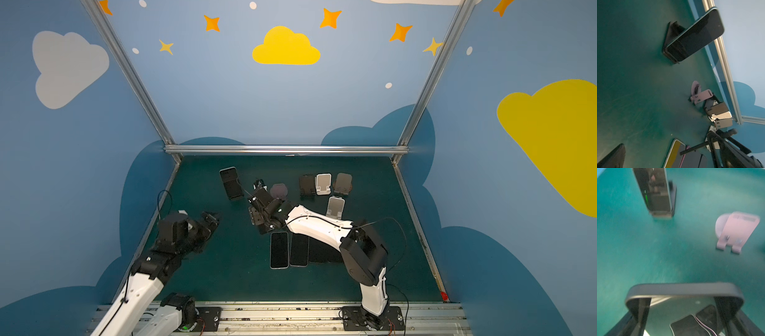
<question>gripper cam: up or down to line up with the black stand seen at x=671, y=33?</question>
<answer>up</answer>
<question>remaining end effector advance to the black stand seen at x=671, y=33? Report lengths in centimetres. No need to be exact.</question>
<answer>30</answer>
